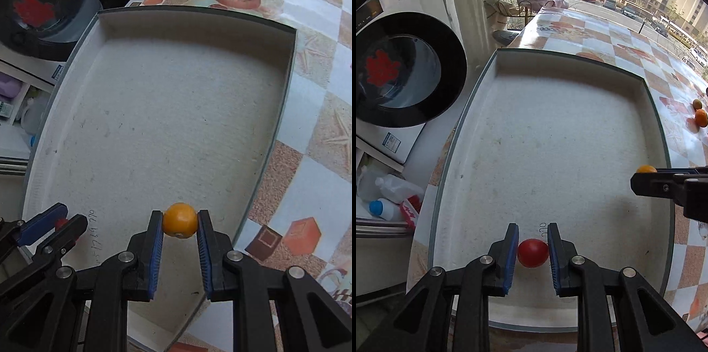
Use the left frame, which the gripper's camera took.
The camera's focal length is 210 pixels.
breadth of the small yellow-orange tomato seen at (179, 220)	19 millimetres
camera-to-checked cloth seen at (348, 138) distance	125 millimetres
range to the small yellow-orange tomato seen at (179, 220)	107 millimetres
